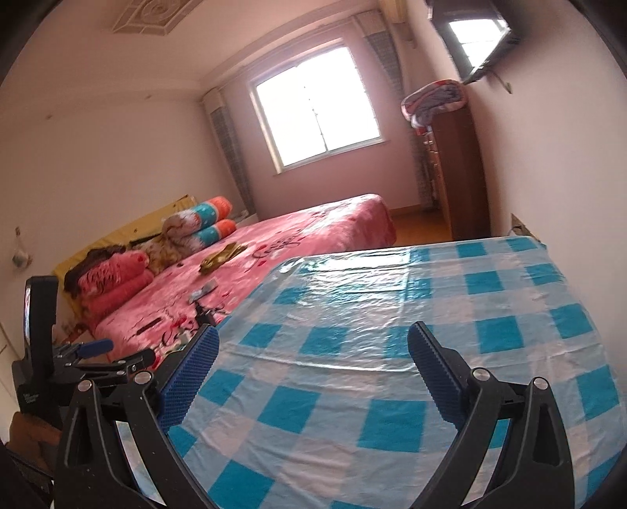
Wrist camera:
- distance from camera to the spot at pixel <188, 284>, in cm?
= 118.8
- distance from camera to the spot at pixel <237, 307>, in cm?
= 45.4
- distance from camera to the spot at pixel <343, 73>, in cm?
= 218.4
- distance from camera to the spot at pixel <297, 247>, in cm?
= 103.6
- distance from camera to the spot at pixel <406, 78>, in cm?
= 183.4
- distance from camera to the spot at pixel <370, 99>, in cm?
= 218.5
